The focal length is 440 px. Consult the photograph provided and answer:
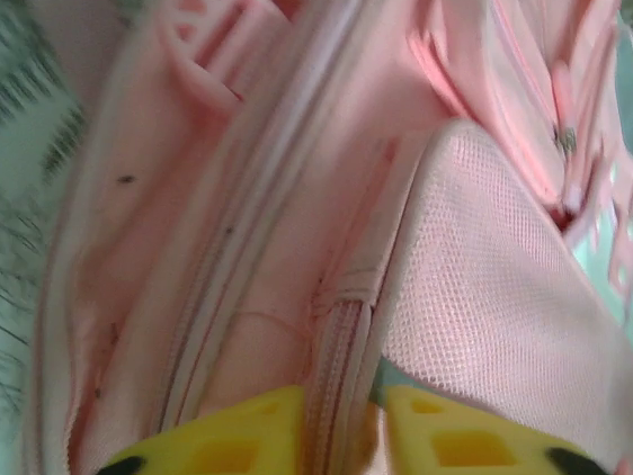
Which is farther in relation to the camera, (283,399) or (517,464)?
(283,399)

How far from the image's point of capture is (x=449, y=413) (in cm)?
7.4

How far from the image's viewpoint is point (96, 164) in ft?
0.454

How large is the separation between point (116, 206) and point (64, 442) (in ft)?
0.219

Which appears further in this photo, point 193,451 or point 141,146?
point 141,146

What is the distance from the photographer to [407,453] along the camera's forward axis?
66mm

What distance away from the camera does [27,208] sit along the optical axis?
0.138 meters

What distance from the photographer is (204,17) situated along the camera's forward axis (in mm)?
135

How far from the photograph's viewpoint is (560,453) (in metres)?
0.060

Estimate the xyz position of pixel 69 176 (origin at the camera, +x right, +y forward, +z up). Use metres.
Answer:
(-0.079, 0.144, 0.020)

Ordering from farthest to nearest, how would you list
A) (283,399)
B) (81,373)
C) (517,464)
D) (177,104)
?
(177,104)
(81,373)
(283,399)
(517,464)

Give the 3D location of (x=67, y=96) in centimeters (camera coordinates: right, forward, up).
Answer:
(-7.9, 14.3, 4.5)

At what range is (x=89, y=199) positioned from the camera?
0.136m

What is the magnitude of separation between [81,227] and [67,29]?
63mm

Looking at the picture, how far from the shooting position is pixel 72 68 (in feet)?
0.469

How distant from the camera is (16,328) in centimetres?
13.7

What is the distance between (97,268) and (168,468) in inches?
3.29

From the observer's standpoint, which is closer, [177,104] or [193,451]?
[193,451]

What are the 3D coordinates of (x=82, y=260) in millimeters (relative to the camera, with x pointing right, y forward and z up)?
(-68, 131, -7)

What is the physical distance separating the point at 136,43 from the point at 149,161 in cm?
4.0

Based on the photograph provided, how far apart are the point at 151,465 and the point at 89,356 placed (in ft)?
0.232

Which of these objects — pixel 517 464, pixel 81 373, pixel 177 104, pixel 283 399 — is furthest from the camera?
pixel 177 104
